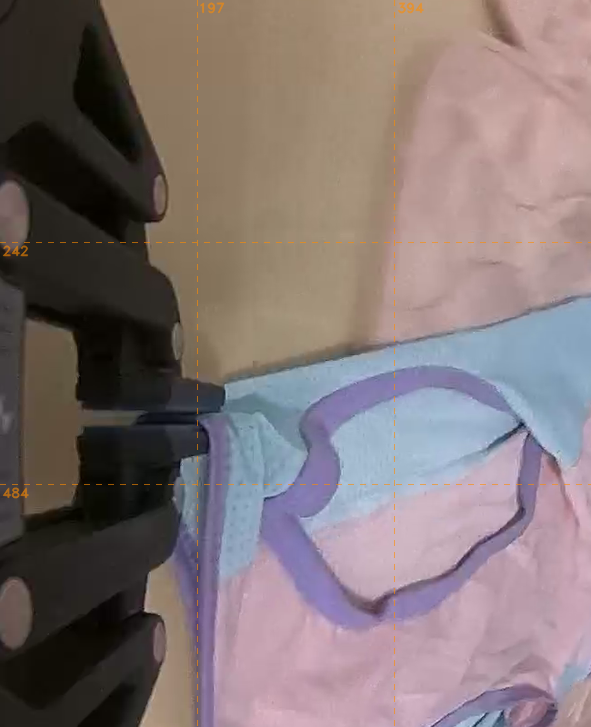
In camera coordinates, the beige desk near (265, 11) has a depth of 19.4 cm.
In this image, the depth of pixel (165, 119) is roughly 17.7 cm.
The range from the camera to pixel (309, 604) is 21.7 cm.
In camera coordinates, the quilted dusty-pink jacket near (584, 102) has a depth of 30.9 cm.
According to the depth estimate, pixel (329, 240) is 22.5 cm from the camera.
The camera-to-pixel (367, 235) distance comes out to 23.6 cm.
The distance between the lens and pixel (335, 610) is 22.3 cm.
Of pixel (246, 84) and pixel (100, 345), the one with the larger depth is pixel (246, 84).
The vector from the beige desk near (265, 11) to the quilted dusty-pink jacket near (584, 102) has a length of 19.5 cm.
